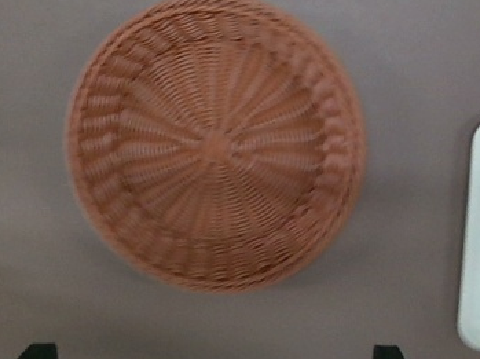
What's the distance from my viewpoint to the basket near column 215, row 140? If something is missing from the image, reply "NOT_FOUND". About 0.560 m.
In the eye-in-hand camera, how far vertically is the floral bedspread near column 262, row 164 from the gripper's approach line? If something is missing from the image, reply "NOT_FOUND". NOT_FOUND
